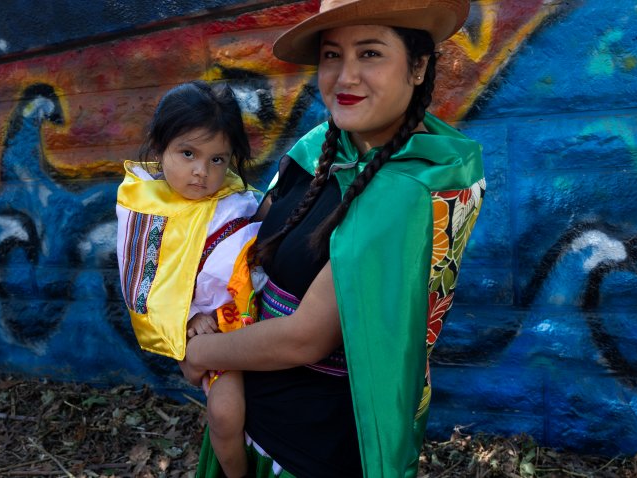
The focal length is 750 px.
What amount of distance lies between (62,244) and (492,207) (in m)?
2.56

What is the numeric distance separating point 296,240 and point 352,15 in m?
0.55

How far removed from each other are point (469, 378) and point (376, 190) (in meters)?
2.16

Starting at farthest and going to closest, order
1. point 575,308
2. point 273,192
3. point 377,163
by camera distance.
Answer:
point 575,308, point 273,192, point 377,163

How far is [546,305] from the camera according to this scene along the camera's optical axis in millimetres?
3410

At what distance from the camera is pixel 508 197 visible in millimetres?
3424

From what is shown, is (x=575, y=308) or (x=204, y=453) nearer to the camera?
(x=204, y=453)

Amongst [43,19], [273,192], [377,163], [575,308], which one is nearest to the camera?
[377,163]

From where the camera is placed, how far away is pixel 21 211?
15.1 feet

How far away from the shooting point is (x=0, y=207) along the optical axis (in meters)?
4.65

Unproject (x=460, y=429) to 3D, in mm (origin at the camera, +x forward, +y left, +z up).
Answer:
(3647, -694, -931)

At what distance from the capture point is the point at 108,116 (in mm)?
4198

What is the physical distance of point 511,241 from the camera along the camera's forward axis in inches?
136

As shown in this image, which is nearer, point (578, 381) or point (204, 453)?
point (204, 453)

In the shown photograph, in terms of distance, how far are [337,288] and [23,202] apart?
3489 millimetres

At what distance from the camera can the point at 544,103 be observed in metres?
3.32

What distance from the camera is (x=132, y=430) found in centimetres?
410

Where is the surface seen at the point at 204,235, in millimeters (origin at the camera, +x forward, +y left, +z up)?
(2194, 335, 10)

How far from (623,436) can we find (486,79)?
1722 mm

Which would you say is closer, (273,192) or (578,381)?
(273,192)

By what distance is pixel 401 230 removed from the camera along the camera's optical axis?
5.31 feet

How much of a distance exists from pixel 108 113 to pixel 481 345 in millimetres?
2387

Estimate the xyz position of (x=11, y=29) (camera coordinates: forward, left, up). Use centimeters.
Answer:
(439, 180, 123)
